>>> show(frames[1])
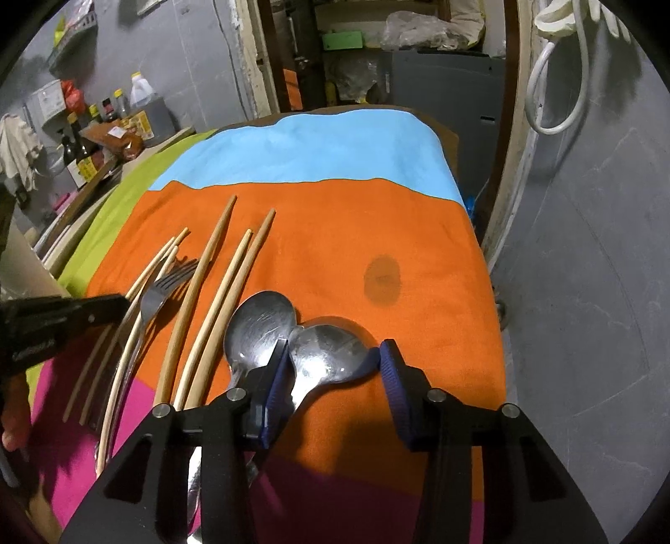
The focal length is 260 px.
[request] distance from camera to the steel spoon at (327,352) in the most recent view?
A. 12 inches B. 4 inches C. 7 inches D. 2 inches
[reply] B. 4 inches
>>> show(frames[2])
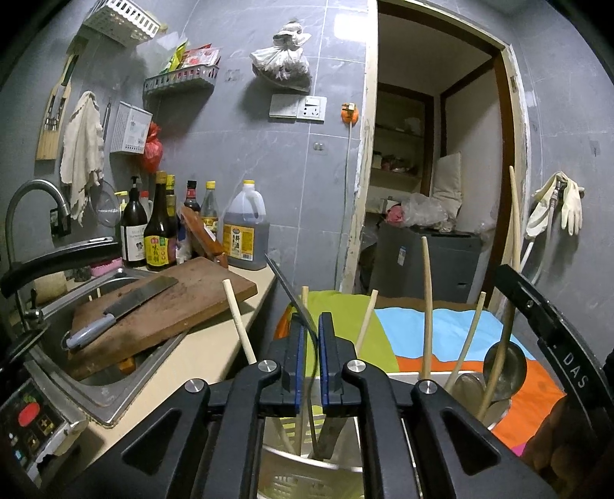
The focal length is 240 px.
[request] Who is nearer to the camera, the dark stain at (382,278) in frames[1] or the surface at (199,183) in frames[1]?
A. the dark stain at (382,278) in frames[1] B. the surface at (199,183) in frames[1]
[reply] A. the dark stain at (382,278) in frames[1]
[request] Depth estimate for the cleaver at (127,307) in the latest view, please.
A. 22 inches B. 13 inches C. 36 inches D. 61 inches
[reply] B. 13 inches
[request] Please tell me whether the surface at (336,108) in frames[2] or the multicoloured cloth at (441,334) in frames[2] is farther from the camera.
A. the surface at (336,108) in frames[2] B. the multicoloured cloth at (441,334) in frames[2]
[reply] A. the surface at (336,108) in frames[2]
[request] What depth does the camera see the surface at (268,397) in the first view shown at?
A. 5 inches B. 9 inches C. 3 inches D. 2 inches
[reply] C. 3 inches
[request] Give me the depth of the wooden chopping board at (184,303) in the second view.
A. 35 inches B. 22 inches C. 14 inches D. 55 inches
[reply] C. 14 inches
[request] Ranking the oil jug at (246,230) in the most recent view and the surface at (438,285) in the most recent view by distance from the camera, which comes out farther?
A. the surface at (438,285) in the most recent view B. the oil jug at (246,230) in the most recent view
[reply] A. the surface at (438,285) in the most recent view
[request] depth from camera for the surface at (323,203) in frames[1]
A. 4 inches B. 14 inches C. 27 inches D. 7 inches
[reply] D. 7 inches
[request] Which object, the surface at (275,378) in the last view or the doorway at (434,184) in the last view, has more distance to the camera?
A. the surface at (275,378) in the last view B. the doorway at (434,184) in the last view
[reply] B. the doorway at (434,184) in the last view
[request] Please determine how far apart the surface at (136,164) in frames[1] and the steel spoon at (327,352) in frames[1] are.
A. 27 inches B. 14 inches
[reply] A. 27 inches
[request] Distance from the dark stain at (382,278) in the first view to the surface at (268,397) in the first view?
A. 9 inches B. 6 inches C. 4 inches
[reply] C. 4 inches
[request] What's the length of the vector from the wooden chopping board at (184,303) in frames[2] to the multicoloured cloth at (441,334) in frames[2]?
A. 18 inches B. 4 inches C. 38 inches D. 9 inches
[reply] A. 18 inches
